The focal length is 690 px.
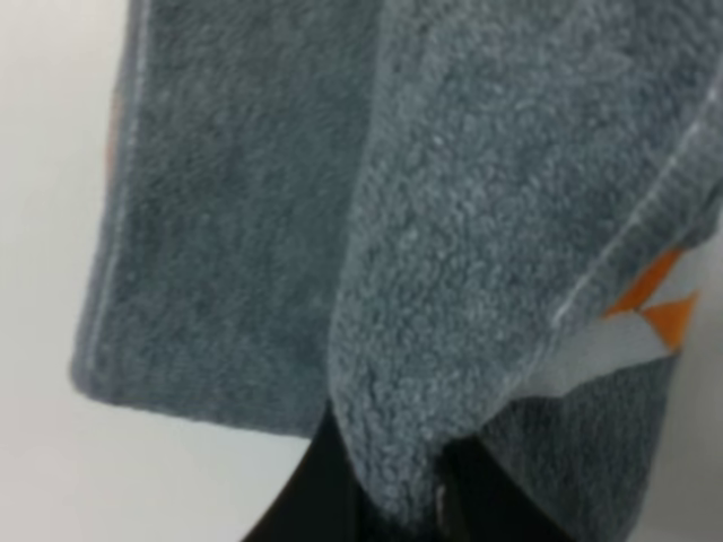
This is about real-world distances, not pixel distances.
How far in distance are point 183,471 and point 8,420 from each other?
0.182 feet

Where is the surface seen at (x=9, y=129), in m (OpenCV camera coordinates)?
(-0.095, -0.038, 0.186)

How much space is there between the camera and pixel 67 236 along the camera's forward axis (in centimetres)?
19.7

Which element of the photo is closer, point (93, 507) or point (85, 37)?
point (85, 37)

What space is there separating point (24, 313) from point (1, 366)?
0.020 m

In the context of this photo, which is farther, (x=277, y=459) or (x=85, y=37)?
(x=277, y=459)

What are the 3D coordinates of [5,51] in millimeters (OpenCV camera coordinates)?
(-93, -57, 180)

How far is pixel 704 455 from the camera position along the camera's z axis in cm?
22.6

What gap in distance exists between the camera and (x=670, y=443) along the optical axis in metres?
0.223

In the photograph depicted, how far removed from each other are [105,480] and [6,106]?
0.389ft

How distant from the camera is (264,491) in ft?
0.746

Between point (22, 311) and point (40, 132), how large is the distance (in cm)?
5.3

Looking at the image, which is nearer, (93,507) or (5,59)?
(5,59)

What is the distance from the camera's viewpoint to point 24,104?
0.185 m

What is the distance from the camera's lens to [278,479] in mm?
225

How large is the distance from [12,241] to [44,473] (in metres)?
0.078

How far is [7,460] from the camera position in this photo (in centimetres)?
22.0

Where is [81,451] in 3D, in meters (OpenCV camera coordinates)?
(-0.089, 0.057, 0.220)

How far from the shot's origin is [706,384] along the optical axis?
0.217 m

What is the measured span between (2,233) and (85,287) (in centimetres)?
2.6

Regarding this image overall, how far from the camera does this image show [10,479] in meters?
0.222
